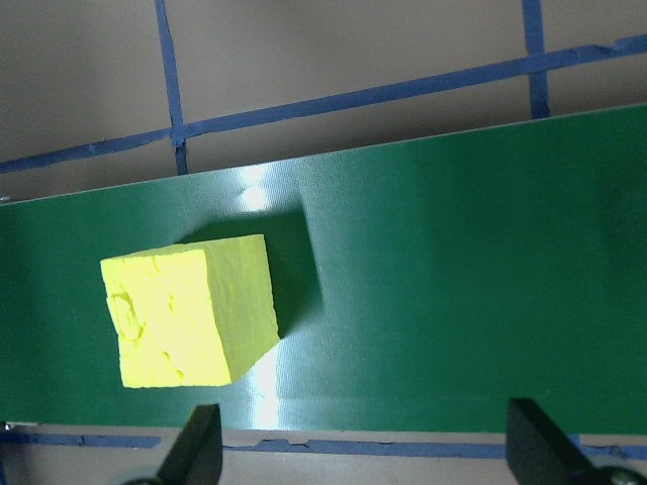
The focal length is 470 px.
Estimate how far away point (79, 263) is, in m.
0.291
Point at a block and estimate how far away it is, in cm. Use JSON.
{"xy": [192, 305], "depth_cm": 20.2}
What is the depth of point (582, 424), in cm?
22.0
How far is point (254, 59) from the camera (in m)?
0.319
